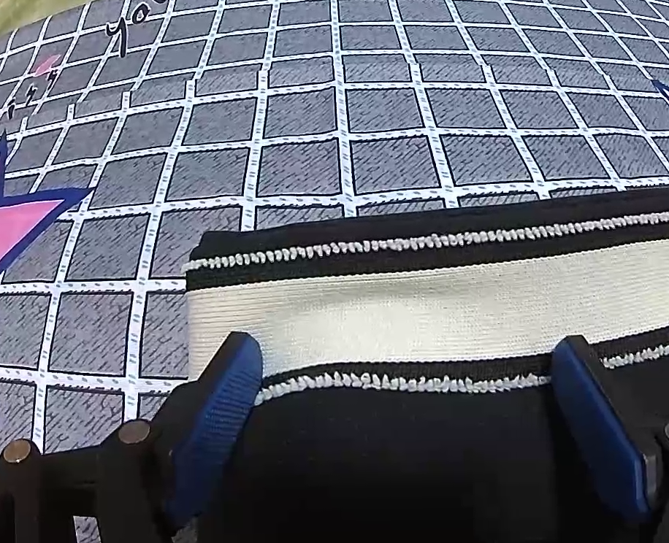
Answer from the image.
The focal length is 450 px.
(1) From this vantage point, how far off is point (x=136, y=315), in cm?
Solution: 15.9 centimetres
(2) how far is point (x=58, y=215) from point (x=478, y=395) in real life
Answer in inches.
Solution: 7.8 inches
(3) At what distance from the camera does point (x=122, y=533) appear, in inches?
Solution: 2.1 inches
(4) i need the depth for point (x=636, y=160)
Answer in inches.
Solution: 7.4 inches
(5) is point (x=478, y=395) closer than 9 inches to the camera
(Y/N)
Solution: Y
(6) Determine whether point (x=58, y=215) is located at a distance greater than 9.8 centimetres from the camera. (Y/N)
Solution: Y
